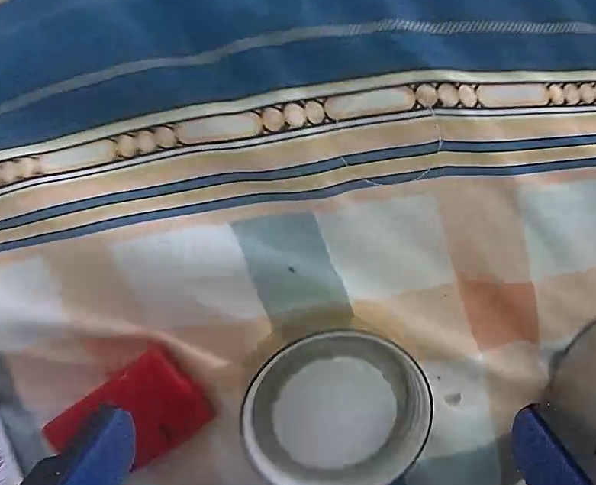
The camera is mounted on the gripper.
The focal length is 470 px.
Input: What's the z-distance of the spot at (394, 357) from the camera? A rough figure will do. Write numbers in words.
Output: six inches
Input: Is the spot at (72, 269) more than 10 inches from where the picture was taken?
Output: no
Input: How far is the spot at (539, 198) from me, looking through this camera? A rough figure will do. Write numbers in words.
Output: six inches
Input: what is distance of the spot at (578, 44) to the camera
A rough figure will do. Write numbers in words.
Output: six inches
Input: Along the viewing direction, how far away is the spot at (403, 12)? A rough figure will do. Write numbers in words.
Output: six inches
Input: How much distance separates the camera from the spot at (49, 402)? A rough figure will do. Write numbers in words.
Output: six inches
Input: What's the distance from my viewpoint to the spot at (456, 452)? A rough figure will do. Write numbers in words.
Output: seven inches
